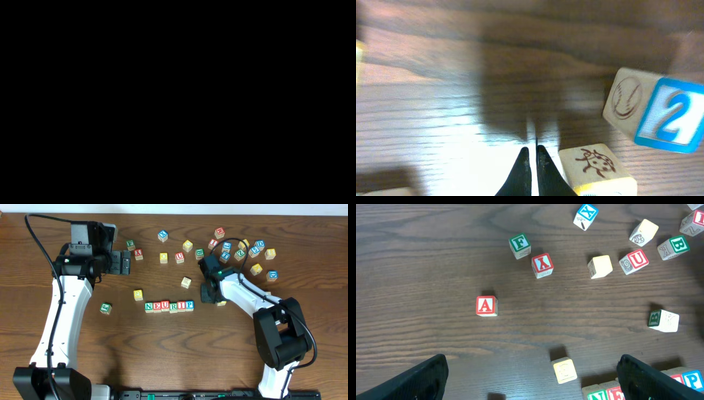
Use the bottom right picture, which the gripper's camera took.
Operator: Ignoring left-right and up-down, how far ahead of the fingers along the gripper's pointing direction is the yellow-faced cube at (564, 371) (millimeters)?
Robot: 126 mm
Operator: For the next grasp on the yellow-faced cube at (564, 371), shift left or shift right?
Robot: right
